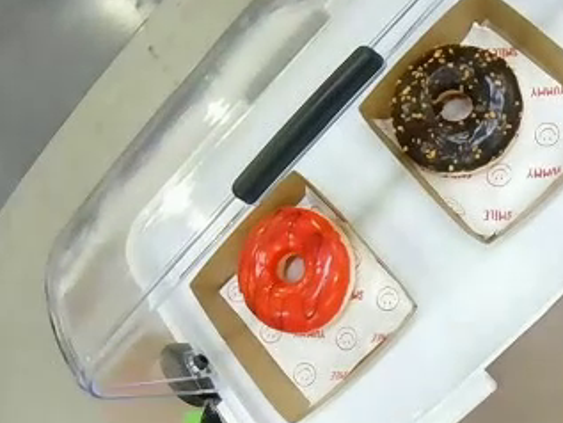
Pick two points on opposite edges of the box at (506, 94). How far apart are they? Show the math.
Actual span ≈ 13.8 cm
Edges: (419, 182), (557, 44)
Span in pixels = √((557 - 419)² + (182 - 44)²) = 195 px
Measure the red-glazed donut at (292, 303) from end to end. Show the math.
Actual span ≈ 9.1 cm
Edges: (295, 208), (295, 333)
Span in pixels = 333 - 208 = 125 px
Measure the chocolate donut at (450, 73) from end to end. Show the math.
Actual span ≈ 9.1 cm
Edges: (391, 109), (521, 109)
Span in pixels = 521 - 391 = 130 px
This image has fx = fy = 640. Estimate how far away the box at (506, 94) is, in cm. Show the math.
Distance = focal length · actual span / span in pixels = 640 · 13.8 / 195 = 45.3 cm
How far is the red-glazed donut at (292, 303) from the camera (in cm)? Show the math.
Distance = focal length · actual span / span in pixels = 640 · 9.1 / 125 = 46.6 cm
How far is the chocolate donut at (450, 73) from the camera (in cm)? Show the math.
Distance = focal length · actual span / span in pixels = 640 · 9.1 / 130 = 44.8 cm
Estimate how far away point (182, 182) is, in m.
0.326
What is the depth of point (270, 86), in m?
0.314
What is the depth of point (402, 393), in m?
0.443
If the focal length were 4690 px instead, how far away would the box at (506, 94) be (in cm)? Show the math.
Distance = focal length · actual span / span in pixels = 4690 · 13.8 / 195 = 331.9 cm
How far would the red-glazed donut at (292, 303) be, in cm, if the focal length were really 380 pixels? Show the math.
Distance = focal length · actual span / span in pixels = 380 · 9.1 / 125 = 27.7 cm
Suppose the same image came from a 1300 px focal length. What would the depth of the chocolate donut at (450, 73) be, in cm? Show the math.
Distance = focal length · actual span / span in pixels = 1300 · 9.1 / 130 = 91.0 cm
